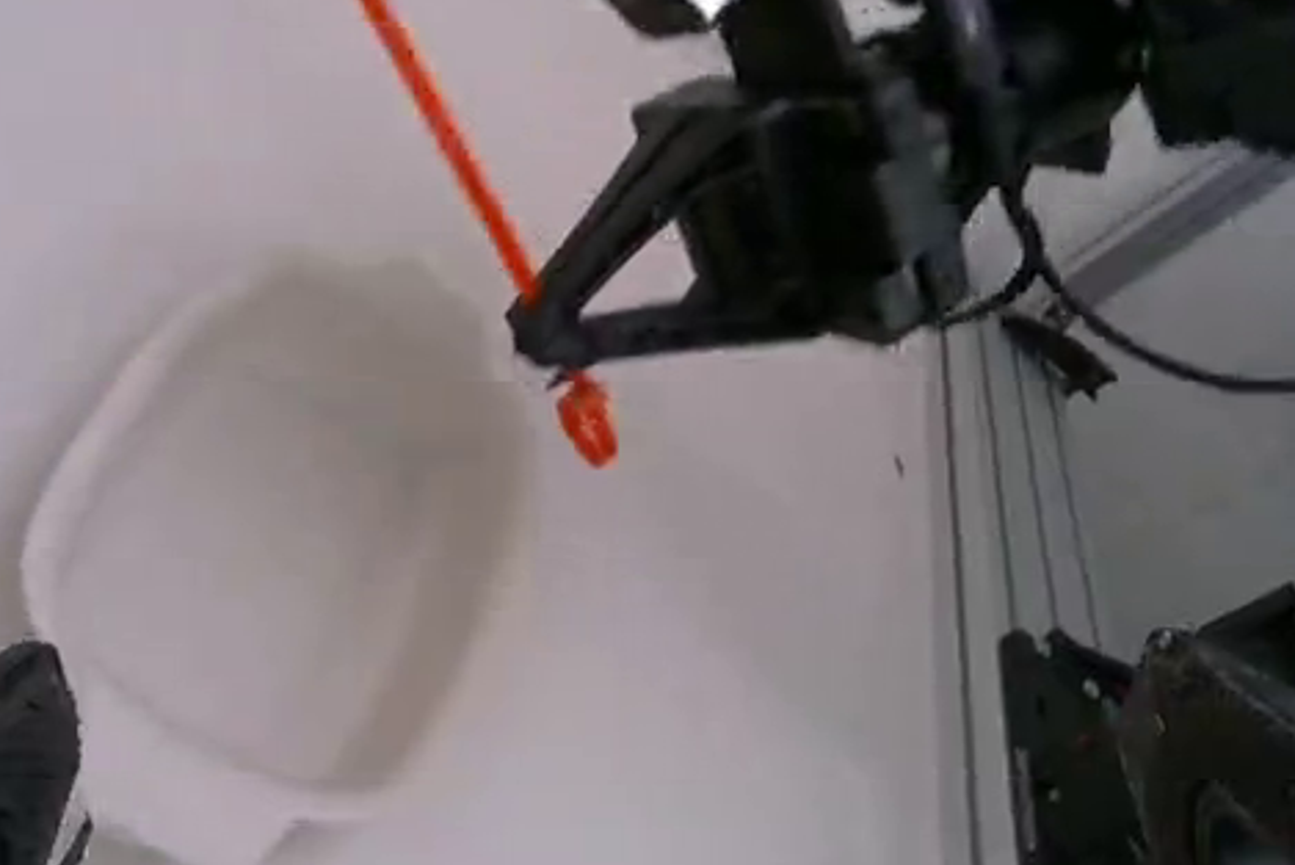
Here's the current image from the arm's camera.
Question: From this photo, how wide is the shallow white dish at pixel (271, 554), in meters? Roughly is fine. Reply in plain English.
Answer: The real width of the shallow white dish at pixel (271, 554) is roughly 0.14 metres.

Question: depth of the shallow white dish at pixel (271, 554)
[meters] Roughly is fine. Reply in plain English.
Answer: From the viewpoint of this photo, the shallow white dish at pixel (271, 554) is 0.37 metres away.

